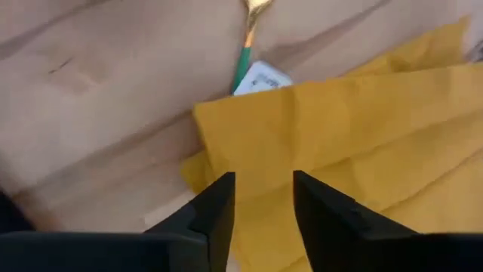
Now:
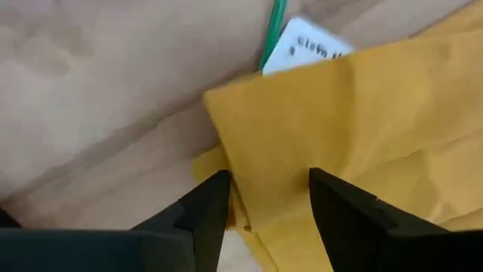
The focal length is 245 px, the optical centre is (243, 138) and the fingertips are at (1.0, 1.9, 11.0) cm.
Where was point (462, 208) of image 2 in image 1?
[383, 202]
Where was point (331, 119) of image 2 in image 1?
[283, 132]
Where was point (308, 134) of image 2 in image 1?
[266, 140]
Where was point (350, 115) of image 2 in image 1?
[296, 128]
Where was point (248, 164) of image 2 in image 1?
[225, 166]
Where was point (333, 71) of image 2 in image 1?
[283, 97]
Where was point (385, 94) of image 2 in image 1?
[319, 114]
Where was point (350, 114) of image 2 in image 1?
[296, 127]
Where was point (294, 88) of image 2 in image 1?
[256, 107]
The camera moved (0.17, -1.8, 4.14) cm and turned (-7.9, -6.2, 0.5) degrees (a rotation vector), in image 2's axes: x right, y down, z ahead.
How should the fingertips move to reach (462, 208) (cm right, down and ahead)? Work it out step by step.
Same point in image 1: (383, 202)
Lens distortion: small
With the camera's turn undone = (383, 202) rotated by (7.9, 6.2, -0.5) degrees = (417, 169)
Shift in x = 417 - 462 = -45 px
Pixels from centre = 417 - 243 = 174 px
Depth = (focal length · move right - pixels from centre · move ahead) / shift = (245 · 0.17 - 174 · 4.14) / (-45) = (41.65 - 720.36) / (-45) = -678.71 / (-45) = 15.1 cm
Right of the camera ≈ 13.7 cm
Down from the camera ≈ 4.3 cm
From the fingertips = (right, down, depth) - fingertips = (13.7, 4.3, 15.1) - (1.0, 1.9, 11.0) = (12.7, 2.4, 4.1) cm
Would the fingertips close on that exact spot? no
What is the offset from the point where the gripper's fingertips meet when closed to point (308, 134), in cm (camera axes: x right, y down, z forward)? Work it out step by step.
Same point in image 1: (266, 140)
Lens distortion: small
With the camera's turn undone = (266, 140) rotated by (7.9, 6.2, -0.5) degrees = (293, 105)
Shift in y = 105 - 134 = -29 px
Pixels from centre = 105 - 138 = -33 px
Depth = (focal length · move down - pixels from centre · move ahead) / shift = (245 · (-1.8) - (-33) · 4.14) / (-29) = (-441 - (-136.62)) / (-29) = -304.38 / (-29) = 10.5 cm
Right of the camera = (x - centre x) · depth / focal length = (308 - 243) · 10.5 / 245 = 2.8 cm
Down from the camera = (y - centre y) · depth / focal length = (134 - 138) · 10.5 / 245 = -0.2 cm
From the fingertips = (right, down, depth) - fingertips = (2.8, -0.2, 10.5) - (1.0, 1.9, 11.0) = (1.8, -2.1, -0.5) cm
Would the fingertips close on that exact spot? no
